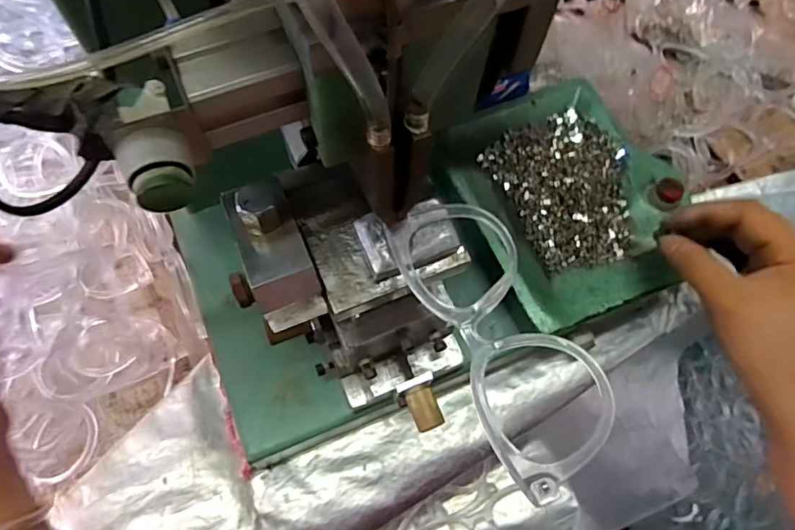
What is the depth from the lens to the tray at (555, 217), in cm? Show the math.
Opposite edges: (511, 102), (635, 301)
Real span across the line of sight ≈ 19.2 cm
Apparent span = √((635 − 511)² + (301 − 102)²) = 234 px
Focal length ≈ 530 px
Distance = focal length × real span / apparent span = 530 × 19.2 / 234 = 43.5 cm
